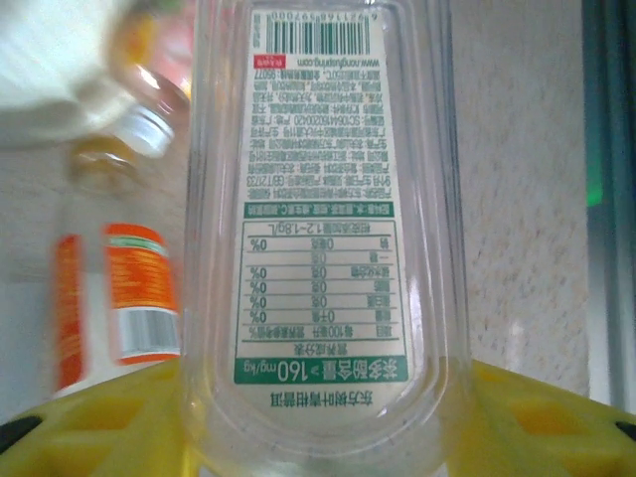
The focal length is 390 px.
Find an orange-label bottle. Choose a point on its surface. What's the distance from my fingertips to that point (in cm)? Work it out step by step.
Where the fingertips would meet: at (323, 380), depth ≈ 9.3 cm
Orange-label bottle: at (144, 337), depth ≈ 17.8 cm
Ahead = object depth − fingertip depth = 17.8 − 9.3 = 8.5 cm
Right of the fingertips ≈ -8.1 cm
Down from the fingertips ≈ 1.2 cm
Total distance = √(ahead² + right² + down²) = √(8.5² + (-8.1)² + 1.2²) = 11.8 cm
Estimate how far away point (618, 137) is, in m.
0.283
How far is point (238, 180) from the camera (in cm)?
7.4
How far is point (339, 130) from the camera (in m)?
0.074
